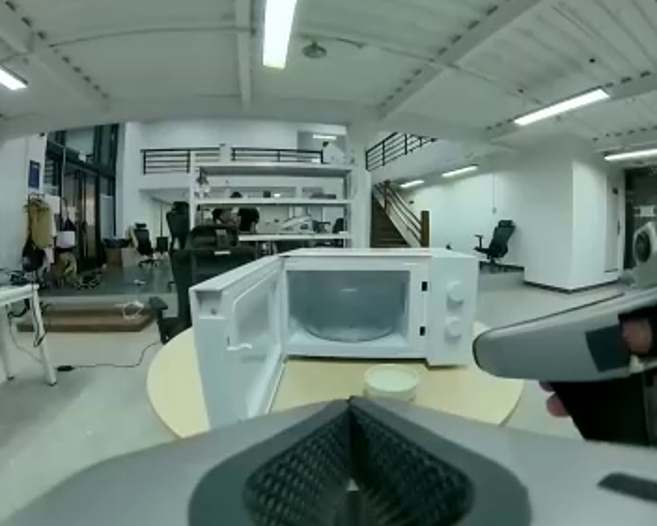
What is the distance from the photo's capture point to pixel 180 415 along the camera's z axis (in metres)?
0.440

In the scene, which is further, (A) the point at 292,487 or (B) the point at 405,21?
(B) the point at 405,21

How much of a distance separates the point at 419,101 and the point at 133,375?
173.96 inches

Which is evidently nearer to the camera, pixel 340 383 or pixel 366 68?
pixel 340 383

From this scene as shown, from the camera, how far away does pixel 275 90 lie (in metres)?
3.221

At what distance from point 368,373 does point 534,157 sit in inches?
222.57

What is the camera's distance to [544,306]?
345.4 centimetres

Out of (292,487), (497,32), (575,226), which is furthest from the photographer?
(575,226)

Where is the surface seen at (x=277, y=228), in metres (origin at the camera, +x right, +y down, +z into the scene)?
(-0.637, -0.427, 3.462)

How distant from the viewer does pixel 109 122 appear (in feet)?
9.807

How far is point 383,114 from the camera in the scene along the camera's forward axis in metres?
3.650

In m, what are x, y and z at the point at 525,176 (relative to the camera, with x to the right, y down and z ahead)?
(3.657, -1.629, 4.445)

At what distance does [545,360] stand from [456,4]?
277.2cm

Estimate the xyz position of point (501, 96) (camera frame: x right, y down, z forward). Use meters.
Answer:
(2.242, -2.211, 2.997)

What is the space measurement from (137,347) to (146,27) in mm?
2925

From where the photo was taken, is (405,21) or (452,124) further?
(452,124)

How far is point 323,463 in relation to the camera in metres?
0.081

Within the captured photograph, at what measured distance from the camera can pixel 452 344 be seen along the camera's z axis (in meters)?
0.572

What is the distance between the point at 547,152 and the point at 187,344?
5.803 metres

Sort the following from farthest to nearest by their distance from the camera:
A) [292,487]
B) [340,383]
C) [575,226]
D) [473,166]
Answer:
[473,166] → [575,226] → [340,383] → [292,487]

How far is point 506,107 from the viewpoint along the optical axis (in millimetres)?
3282

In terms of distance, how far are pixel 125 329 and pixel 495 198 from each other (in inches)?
250.66

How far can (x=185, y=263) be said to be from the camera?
1404 millimetres
